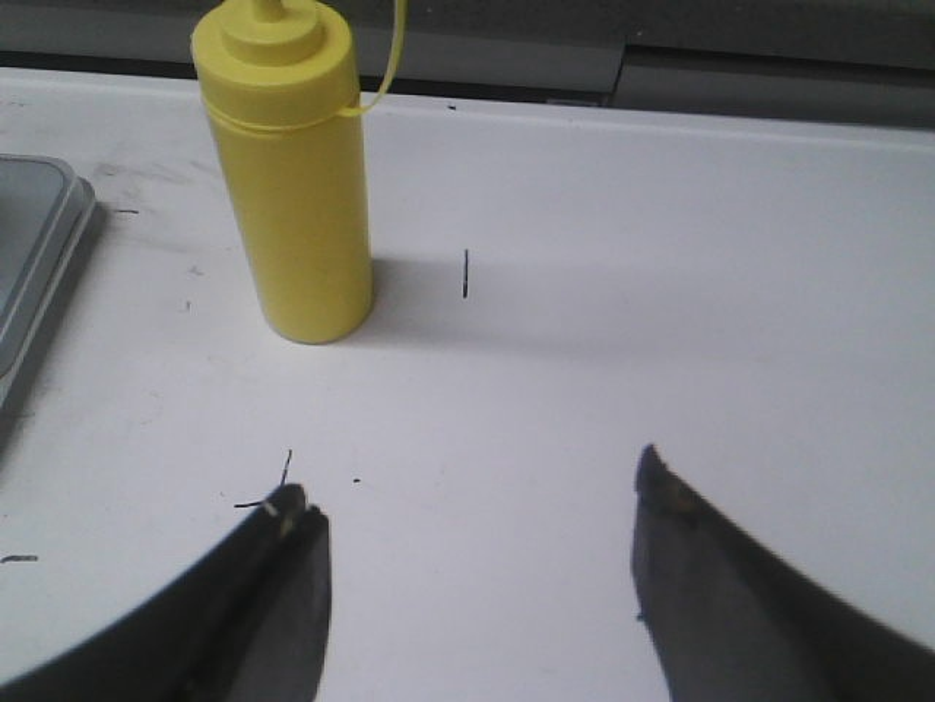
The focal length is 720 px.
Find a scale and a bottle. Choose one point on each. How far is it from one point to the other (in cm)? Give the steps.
Scale: pixel (47, 204), depth ≈ 38.9 cm
Bottle: pixel (273, 59), depth ≈ 26.2 cm
Difference in the image plane ≈ 15.7 cm
Depth difference = 38.9 - 26.2 = 12.7 cm
Straight-line distance = √(difference in the image plane² + depth difference²) = √(15.7² + 12.7²) = 20.2 cm
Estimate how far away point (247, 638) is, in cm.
8.0
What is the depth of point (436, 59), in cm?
51.0
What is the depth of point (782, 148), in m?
0.52
